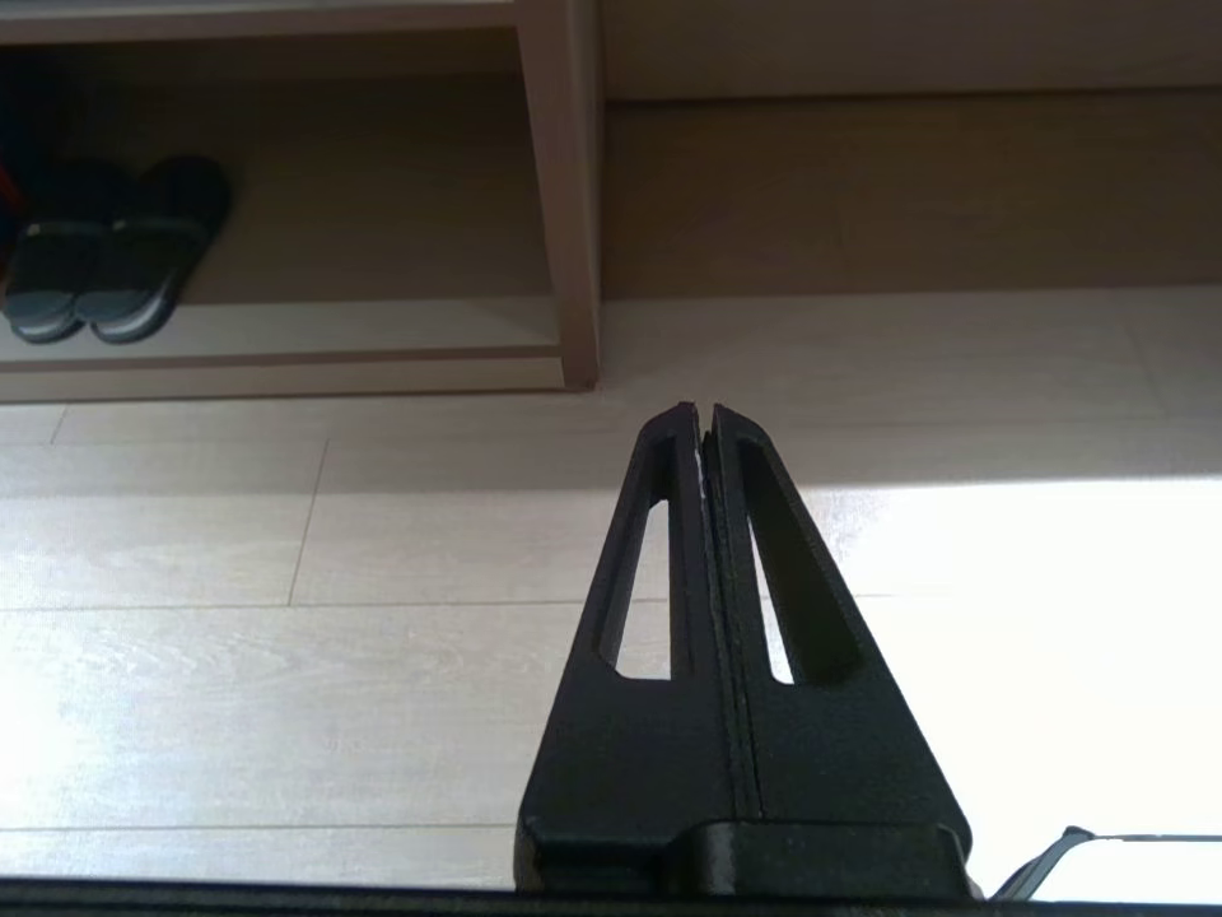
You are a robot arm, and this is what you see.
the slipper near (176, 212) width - 10.7 centimeters
